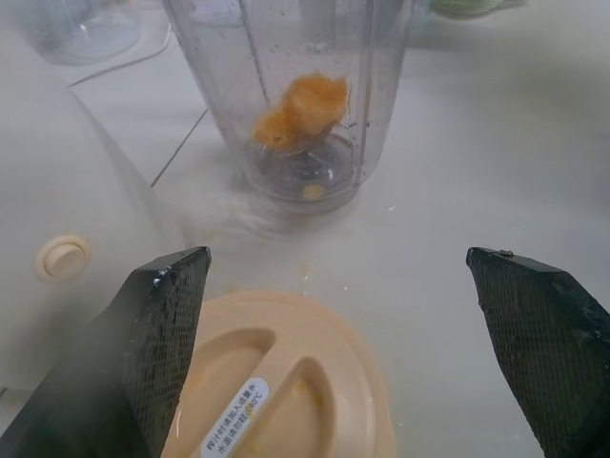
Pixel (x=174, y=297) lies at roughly 7.5 cm from the camera.
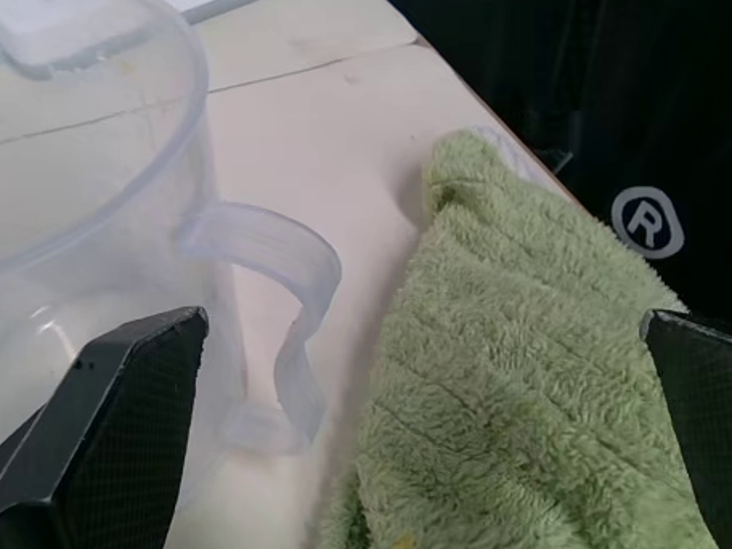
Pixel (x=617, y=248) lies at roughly 18.6 cm from the camera.
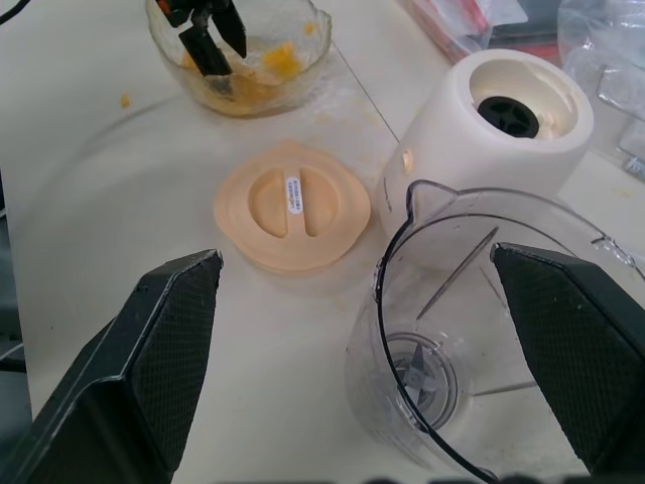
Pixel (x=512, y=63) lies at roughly 28.7 cm from the camera.
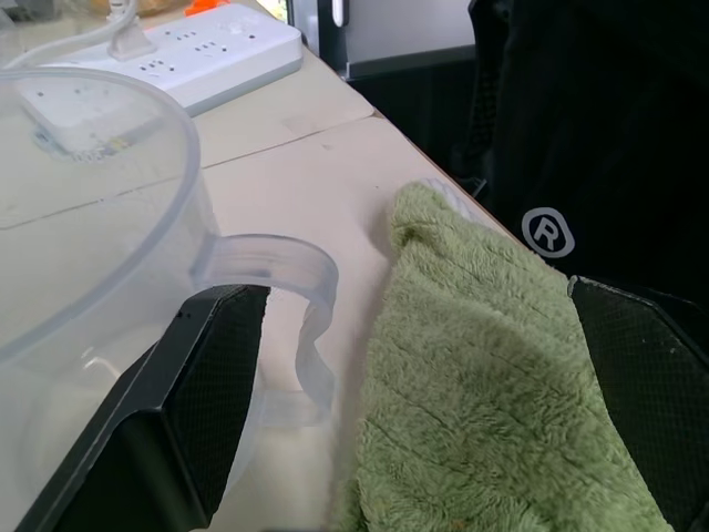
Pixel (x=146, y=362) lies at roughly 6.3 cm from the camera.
